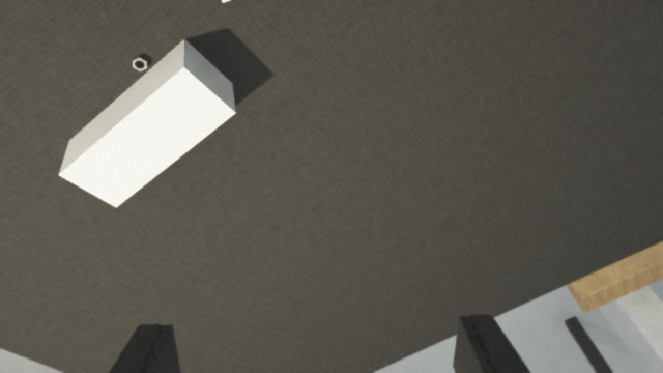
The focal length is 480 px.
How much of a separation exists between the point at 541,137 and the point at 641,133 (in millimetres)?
127

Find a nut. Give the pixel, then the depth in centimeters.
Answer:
(140, 66), 35.2 centimeters

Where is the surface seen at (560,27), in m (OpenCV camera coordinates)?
(0.197, -0.137, 0.409)

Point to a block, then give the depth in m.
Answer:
(149, 125), 0.340 m

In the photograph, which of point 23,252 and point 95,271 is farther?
point 95,271

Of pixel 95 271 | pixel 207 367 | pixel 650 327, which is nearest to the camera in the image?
pixel 95 271

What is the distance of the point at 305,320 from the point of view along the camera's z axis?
2.074 feet

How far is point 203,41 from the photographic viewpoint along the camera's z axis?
1.152 feet

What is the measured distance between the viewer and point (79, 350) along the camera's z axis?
0.571 meters

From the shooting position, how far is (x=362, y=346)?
0.713m

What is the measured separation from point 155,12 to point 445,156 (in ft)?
0.977

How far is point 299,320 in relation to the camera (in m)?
0.630

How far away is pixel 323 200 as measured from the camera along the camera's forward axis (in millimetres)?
488

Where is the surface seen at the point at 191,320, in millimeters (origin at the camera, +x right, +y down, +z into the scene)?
(-171, 163, 578)

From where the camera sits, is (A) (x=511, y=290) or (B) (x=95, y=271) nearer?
(B) (x=95, y=271)

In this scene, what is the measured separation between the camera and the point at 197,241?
490 millimetres

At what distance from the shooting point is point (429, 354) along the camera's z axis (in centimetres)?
217.0

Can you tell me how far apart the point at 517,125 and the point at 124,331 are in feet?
1.634

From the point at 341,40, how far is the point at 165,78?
0.137m
